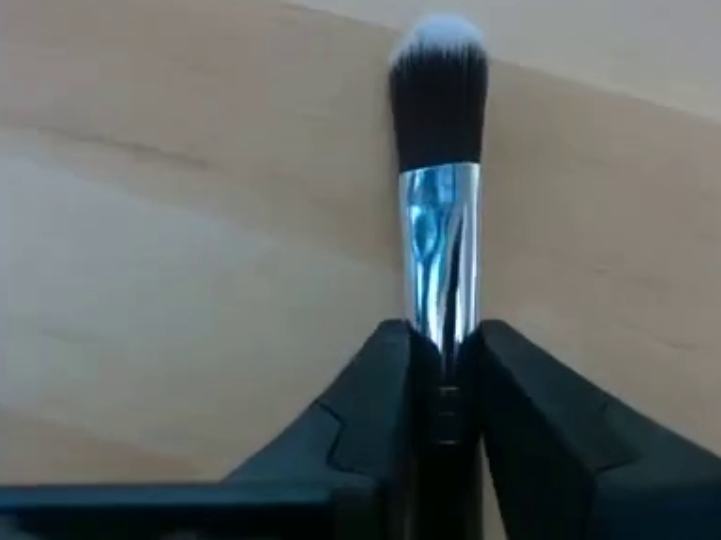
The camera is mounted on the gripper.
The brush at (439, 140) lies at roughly 0.097 metres from the camera.
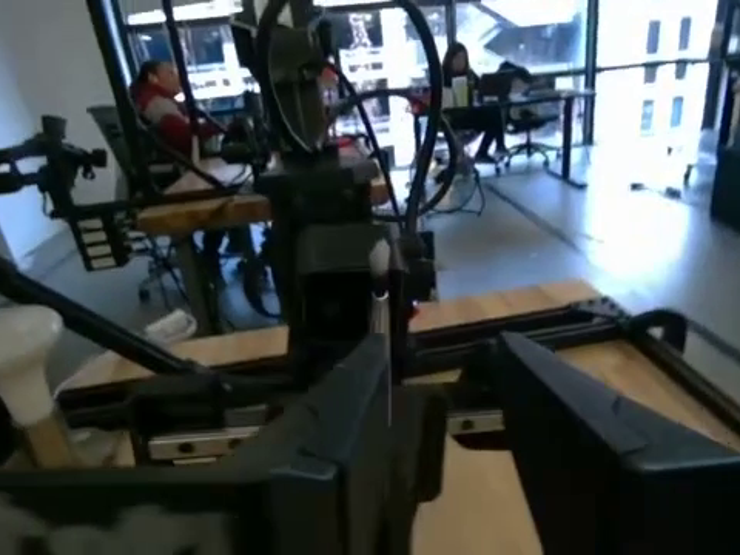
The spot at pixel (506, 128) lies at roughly 4.007 metres from the camera.
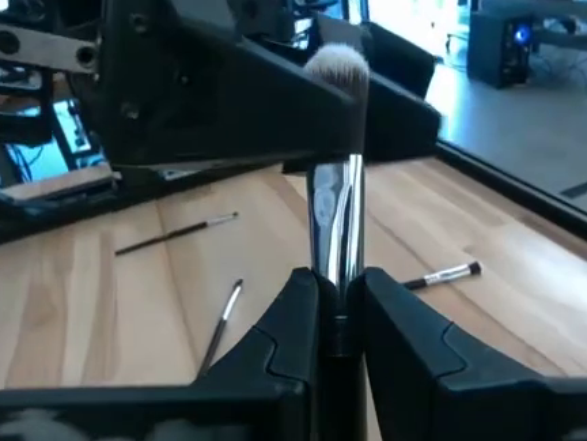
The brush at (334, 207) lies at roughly 0.109 metres from the camera.
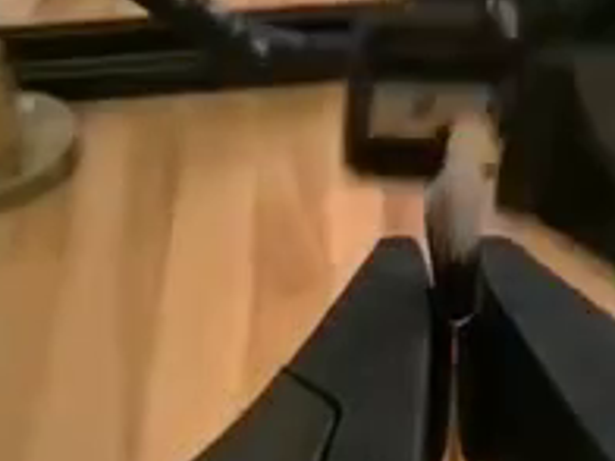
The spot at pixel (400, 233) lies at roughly 0.548 metres from the camera.
